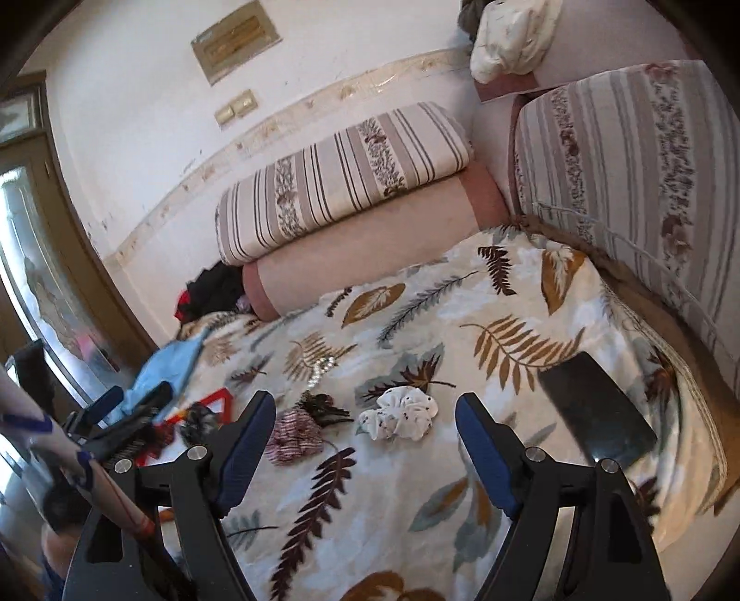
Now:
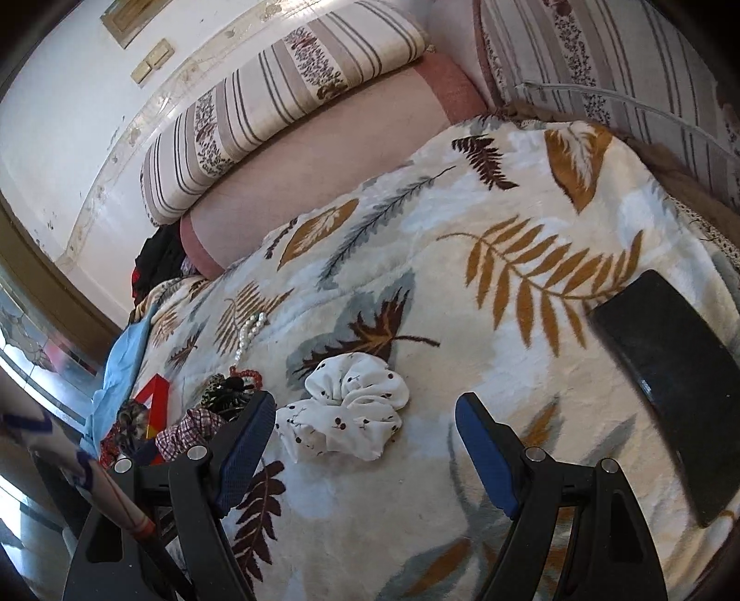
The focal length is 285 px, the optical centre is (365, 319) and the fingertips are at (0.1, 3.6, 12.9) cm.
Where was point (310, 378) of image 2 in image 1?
[380, 398]
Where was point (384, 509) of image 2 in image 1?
[422, 467]
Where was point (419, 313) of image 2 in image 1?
[445, 368]
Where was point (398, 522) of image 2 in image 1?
[430, 474]
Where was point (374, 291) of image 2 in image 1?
[418, 353]
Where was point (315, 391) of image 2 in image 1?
[383, 405]
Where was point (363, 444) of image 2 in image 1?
[415, 430]
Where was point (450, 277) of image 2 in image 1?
[465, 350]
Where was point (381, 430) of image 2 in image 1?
[424, 424]
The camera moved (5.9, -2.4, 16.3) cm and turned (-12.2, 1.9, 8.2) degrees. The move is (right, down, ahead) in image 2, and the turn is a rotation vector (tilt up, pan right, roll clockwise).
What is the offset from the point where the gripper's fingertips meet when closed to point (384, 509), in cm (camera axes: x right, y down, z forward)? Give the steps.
Match in image 1: (422, 467)
Lens distortion: large, but it has little effect on this depth
With the camera's turn undone = (422, 467) rotated by (12.2, -1.9, -8.2) degrees = (423, 388)
Disparity in y = 388 − 509 = -121 px
Pixels from centre = 388 − 319 = 69 px
Depth = (focal length × move down − pixels from centre × move ahead) / disparity = (285 × (-2.4) − 69 × 16.3) / (-121) = (-684 − 1124.7) / (-121) = -1808.7 / (-121) = 14.9 cm
Right of the camera ≈ 1.2 cm
Down from the camera ≈ 11.9 cm
From the fingertips = (right, down, depth) − fingertips = (1.2, 11.9, 14.9) − (0.1, 3.6, 12.9) = (1.1, 8.3, 2.0) cm
Between the fingers? no
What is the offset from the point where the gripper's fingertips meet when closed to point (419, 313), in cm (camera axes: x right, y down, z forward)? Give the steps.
Match in image 1: (445, 368)
Lens distortion: too large to triangulate
Estimated depth ≈ 22.7 cm
Right of the camera = (x − centre x) × depth / focal length = (419 − 365) × 22.7 / 285 = 4.3 cm
Down from the camera = (y − centre y) × depth / focal length = (313 − 319) × 22.7 / 285 = -0.5 cm
From the fingertips = (right, down, depth) − fingertips = (4.3, -0.5, 22.7) − (0.1, 3.6, 12.9) = (4.2, -4.1, 9.8) cm
Between the fingers? no
